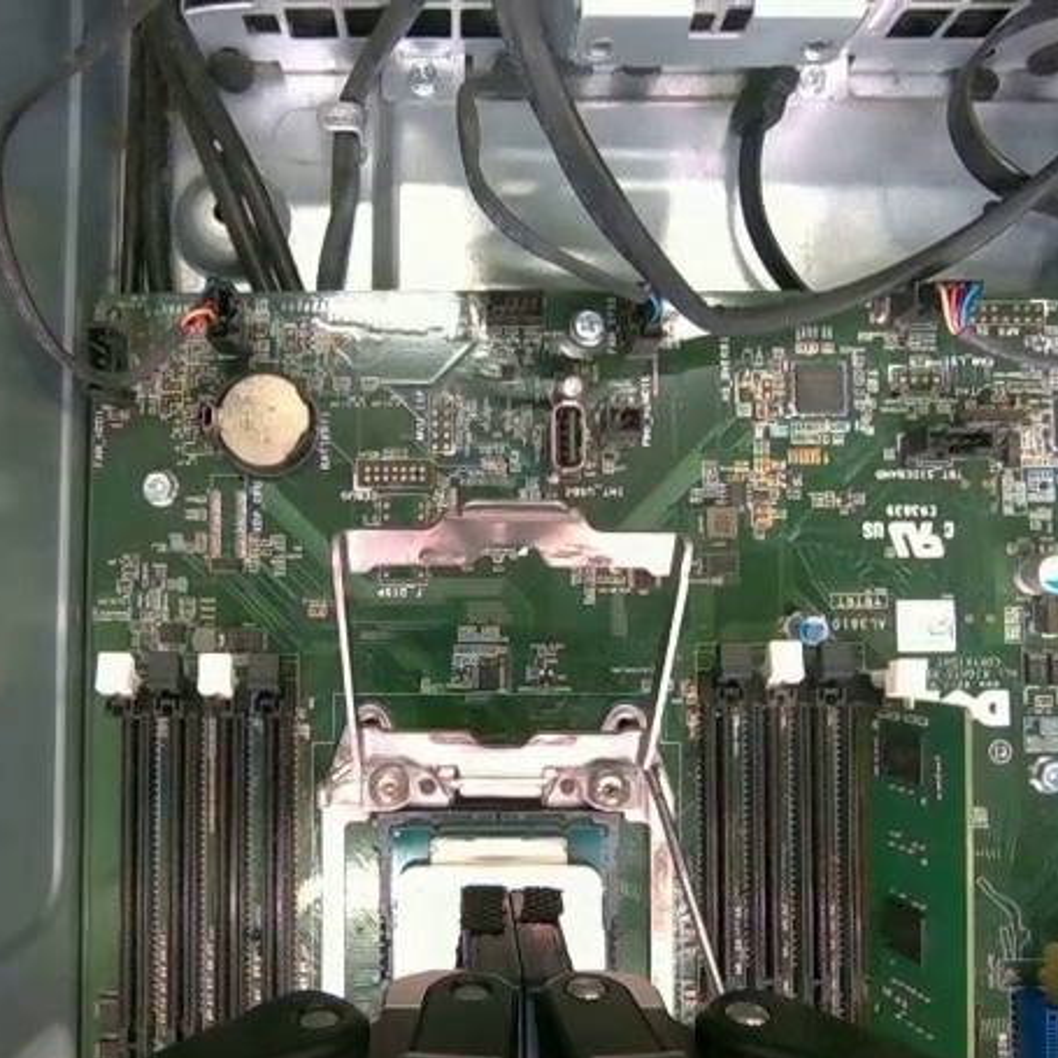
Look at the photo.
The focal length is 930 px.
Query: What's the actual width across the coin battery at pixel (261, 424)? Use a full sentence.
Result: A gripper closing on the coin battery at pixel (261, 424) needs an opening of about 0.9 in.
Query: I need the actual distance from the green memory stick at pixel (912, 863) to the cpu cover at pixel (512, 533), not the on-screen one. Use a full sentence.
Result: Taking depth into account, the green memory stick at pixel (912, 863) and the cpu cover at pixel (512, 533) are 4.1 in apart.
Query: What's the camera depth reading for the coin battery at pixel (261, 424)? Use a full sentence.
Result: The depth at the coin battery at pixel (261, 424) is 7.8 in.
Query: How far away from the viewer does the green memory stick at pixel (912, 863) sit? Use a full sentence.
Result: In this image, the depth of the green memory stick at pixel (912, 863) is roughly 7.0 in.
